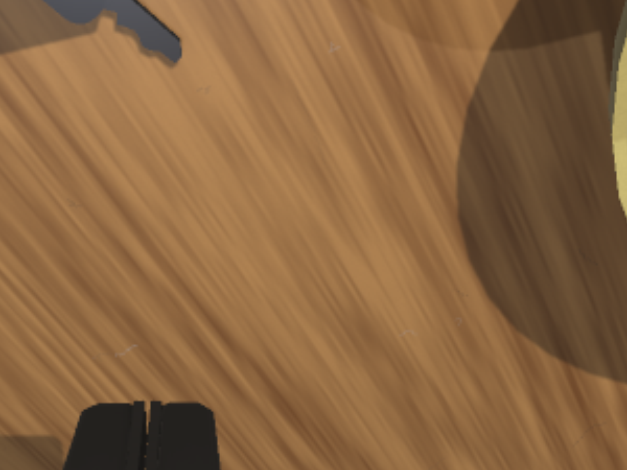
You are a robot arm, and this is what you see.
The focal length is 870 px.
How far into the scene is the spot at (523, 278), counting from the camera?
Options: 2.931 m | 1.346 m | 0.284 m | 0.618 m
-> 0.284 m
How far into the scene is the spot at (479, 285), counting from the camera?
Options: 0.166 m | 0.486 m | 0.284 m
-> 0.284 m
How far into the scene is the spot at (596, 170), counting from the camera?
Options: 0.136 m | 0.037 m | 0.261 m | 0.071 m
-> 0.261 m
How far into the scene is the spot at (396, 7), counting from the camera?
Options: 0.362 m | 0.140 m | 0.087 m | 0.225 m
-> 0.225 m
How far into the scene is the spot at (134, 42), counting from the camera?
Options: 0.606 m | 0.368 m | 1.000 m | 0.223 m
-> 0.223 m
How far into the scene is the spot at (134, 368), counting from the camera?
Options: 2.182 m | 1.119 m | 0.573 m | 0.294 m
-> 0.294 m
